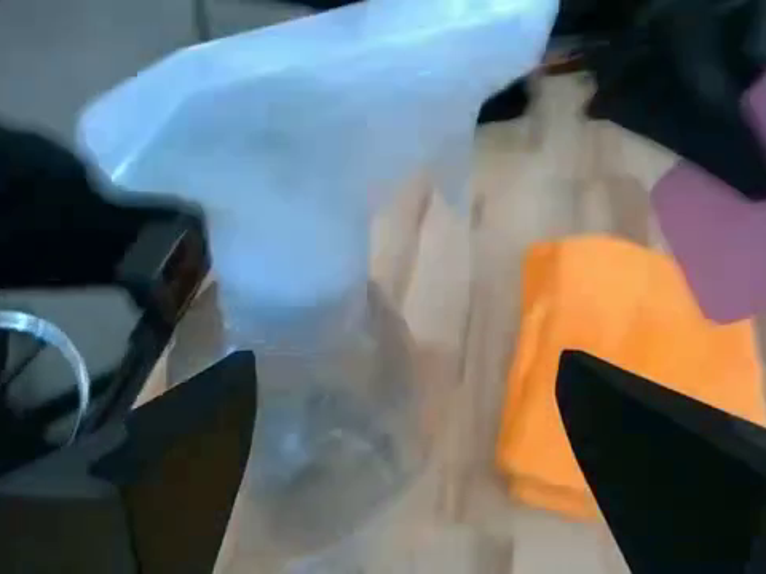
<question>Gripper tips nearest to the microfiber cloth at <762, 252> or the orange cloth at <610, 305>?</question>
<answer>the microfiber cloth</answer>
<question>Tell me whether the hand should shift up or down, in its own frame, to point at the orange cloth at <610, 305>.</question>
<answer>down</answer>
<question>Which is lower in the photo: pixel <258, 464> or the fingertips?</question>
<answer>pixel <258, 464></answer>
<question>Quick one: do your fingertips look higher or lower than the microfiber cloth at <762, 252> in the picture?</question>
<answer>lower</answer>
